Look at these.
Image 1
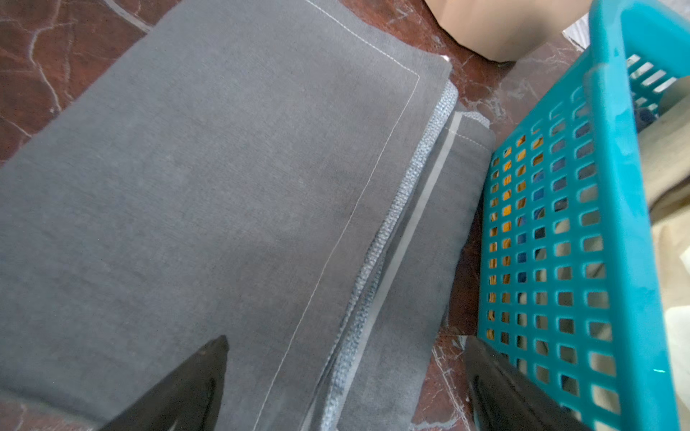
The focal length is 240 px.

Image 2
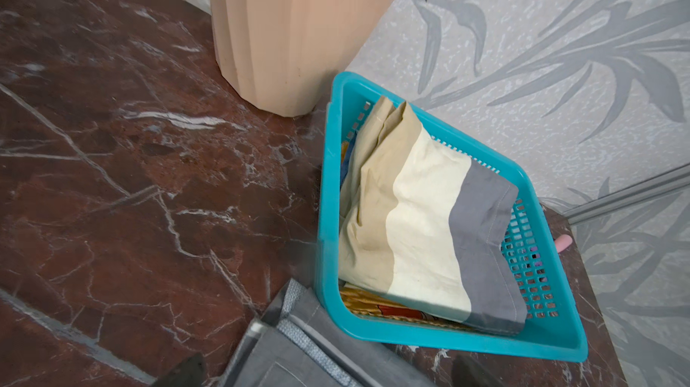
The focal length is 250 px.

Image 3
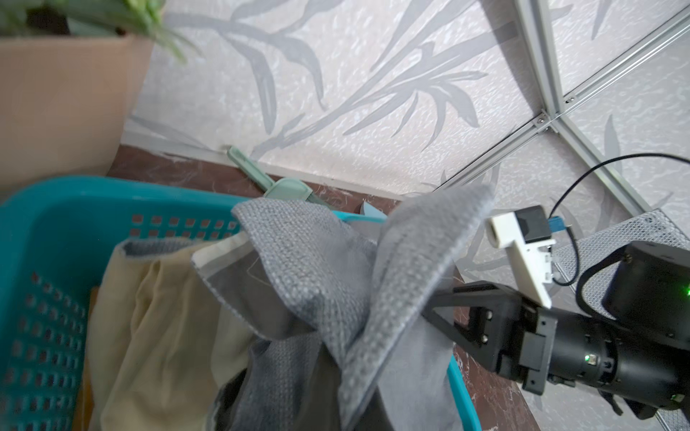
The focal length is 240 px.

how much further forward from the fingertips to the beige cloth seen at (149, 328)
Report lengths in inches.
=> About 0.8 inches, forward only.
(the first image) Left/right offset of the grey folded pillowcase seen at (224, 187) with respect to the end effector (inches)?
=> It's 2.6 inches to the left.
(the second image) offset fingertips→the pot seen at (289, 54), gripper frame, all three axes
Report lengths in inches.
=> Travel 1.4 inches to the left, 4.6 inches up and 9.6 inches forward.
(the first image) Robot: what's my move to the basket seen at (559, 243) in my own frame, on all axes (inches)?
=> The move is 4.0 inches to the right, 1.0 inches up and 1.3 inches forward.
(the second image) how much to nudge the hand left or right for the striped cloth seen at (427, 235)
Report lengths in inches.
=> Close to 4.9 inches to the right.
